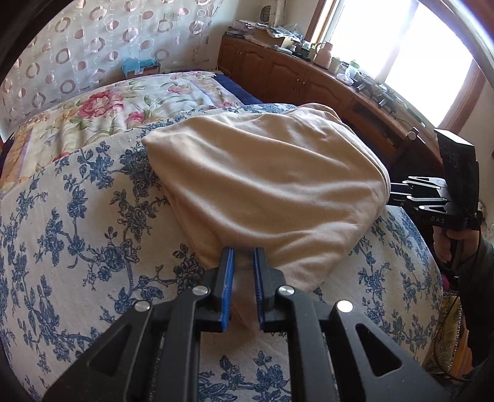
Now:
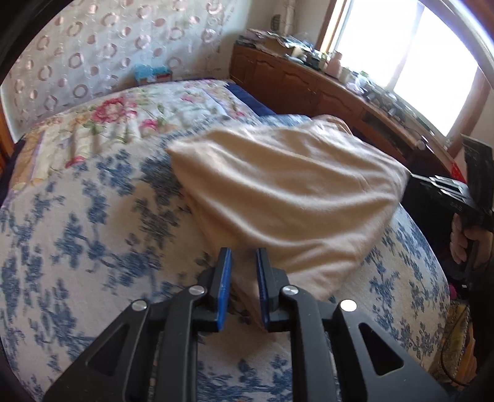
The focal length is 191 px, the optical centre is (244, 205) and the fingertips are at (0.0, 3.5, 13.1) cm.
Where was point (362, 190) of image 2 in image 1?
[349, 177]
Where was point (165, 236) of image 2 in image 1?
[142, 228]
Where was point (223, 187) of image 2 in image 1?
[197, 176]
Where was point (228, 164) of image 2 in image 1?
[203, 152]
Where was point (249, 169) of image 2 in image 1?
[226, 157]
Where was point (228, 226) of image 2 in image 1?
[204, 216]
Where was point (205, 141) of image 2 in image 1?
[181, 130]
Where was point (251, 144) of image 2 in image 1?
[229, 131]
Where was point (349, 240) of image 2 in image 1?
[335, 229]
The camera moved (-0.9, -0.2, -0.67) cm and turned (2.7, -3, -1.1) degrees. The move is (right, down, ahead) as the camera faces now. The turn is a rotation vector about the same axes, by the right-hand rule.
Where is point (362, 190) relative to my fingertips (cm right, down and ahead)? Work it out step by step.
Match in image 1: (349, 177)
Lens distortion: too large to triangulate
Depth by eye ≈ 16.1 cm
Right of the camera ≈ 11.6 cm
Down from the camera ≈ -1.5 cm
From the fingertips = (right, down, depth) - fingertips = (11.6, -1.5, 16.1) - (0.0, 3.5, 13.1) = (11.6, -5.0, 3.0) cm
Between the fingers? no
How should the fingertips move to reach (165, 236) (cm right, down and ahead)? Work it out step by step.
Match in image 1: (142, 228)
Lens distortion: too large to triangulate
Depth by eye ≈ 14.4 cm
Right of the camera ≈ -6.5 cm
Down from the camera ≈ 2.5 cm
From the fingertips = (right, down, depth) - fingertips = (-6.5, 2.5, 14.4) - (0.0, 3.5, 13.1) = (-6.5, -1.0, 1.3) cm
Between the fingers? no
